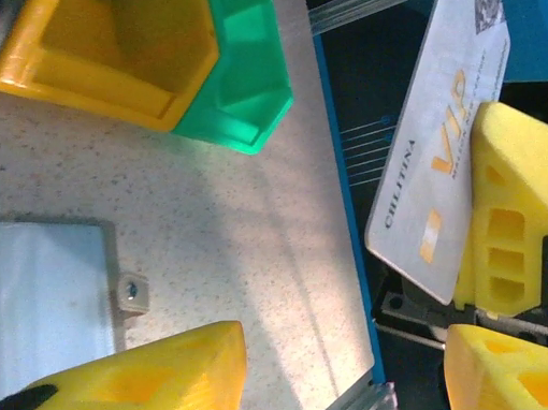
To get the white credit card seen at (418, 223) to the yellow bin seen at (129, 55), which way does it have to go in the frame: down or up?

up

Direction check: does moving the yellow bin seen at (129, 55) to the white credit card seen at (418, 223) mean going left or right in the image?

right

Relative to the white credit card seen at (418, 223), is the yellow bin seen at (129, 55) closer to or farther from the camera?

farther

